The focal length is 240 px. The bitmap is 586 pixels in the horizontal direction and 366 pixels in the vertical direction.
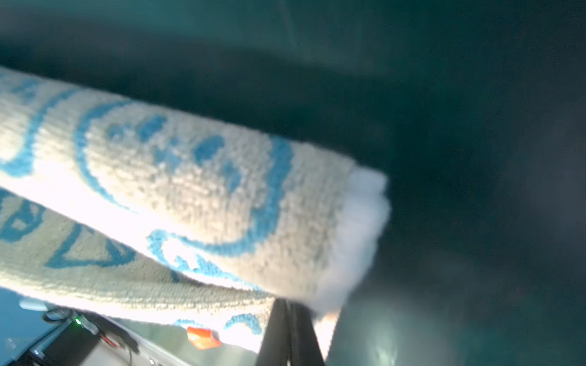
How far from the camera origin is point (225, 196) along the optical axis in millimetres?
62

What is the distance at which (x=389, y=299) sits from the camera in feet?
0.27

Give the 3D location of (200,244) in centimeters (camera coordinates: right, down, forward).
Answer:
(-2.7, 1.7, 6.8)

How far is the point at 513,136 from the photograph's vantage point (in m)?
0.04

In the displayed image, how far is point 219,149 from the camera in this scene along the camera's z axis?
6.2 cm

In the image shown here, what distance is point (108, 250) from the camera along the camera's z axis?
106 mm

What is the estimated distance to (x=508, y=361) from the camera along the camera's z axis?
0.08 metres

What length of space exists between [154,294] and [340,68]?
110 mm

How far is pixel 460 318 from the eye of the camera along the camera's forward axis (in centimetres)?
7.4

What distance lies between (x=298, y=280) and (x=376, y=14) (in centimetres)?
6.3

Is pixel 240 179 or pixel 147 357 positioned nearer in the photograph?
pixel 240 179

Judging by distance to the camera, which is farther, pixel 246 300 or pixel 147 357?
pixel 147 357

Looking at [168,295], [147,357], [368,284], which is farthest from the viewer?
[147,357]

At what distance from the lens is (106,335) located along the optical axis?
0.38m

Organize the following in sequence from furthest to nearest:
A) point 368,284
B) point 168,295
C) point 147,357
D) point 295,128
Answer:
point 147,357 > point 168,295 > point 368,284 > point 295,128

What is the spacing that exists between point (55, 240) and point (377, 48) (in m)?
0.15

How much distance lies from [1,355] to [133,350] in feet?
1.53

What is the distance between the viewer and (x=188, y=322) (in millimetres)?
102

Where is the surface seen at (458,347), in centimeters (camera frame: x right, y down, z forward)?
(5.5, 5.1, 8.3)

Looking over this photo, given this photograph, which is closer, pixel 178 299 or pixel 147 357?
pixel 178 299

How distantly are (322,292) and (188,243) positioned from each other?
0.04m

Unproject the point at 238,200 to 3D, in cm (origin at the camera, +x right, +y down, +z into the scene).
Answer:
(-1.4, 0.4, 6.2)

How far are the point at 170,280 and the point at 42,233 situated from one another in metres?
0.06
